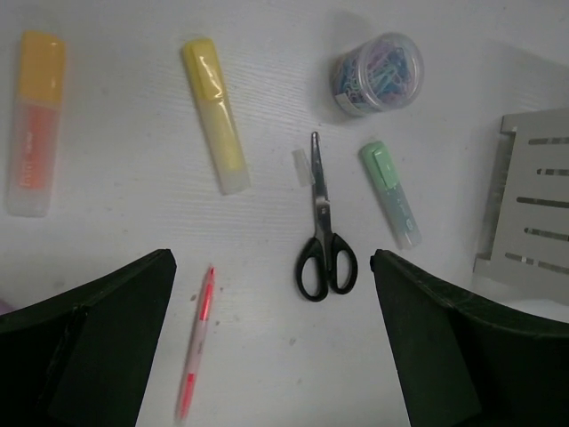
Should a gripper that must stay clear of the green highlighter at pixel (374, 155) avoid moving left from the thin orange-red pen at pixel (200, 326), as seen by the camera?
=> No
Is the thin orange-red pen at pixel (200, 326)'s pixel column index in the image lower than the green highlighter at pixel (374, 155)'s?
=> Yes
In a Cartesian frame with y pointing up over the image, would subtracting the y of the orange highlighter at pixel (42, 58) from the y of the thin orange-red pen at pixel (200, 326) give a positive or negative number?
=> Negative
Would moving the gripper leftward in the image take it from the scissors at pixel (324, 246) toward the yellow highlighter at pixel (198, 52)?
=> Yes
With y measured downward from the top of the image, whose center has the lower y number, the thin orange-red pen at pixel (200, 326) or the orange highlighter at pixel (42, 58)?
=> The orange highlighter
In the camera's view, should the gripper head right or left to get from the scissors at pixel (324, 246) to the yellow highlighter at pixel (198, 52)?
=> Left
